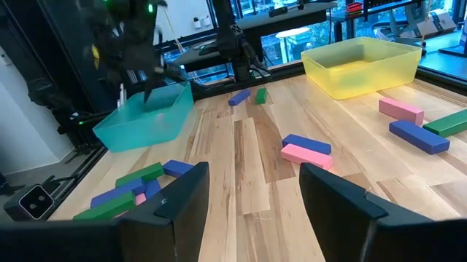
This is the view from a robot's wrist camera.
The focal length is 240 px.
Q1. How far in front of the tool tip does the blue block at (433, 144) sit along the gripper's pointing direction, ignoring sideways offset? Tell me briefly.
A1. Still 7.1 in.

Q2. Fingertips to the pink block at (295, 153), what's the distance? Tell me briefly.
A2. About 10.0 in.

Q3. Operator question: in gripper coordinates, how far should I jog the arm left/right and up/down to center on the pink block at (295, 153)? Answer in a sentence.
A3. To center the pink block at (295, 153) on the tool axis, the gripper moves 2.9 in right and 3.9 in down.

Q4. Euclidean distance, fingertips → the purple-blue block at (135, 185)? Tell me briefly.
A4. 11.9 in.

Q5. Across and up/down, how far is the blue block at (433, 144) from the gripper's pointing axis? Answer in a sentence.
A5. Move the gripper 9.4 in right and 2.6 in down.

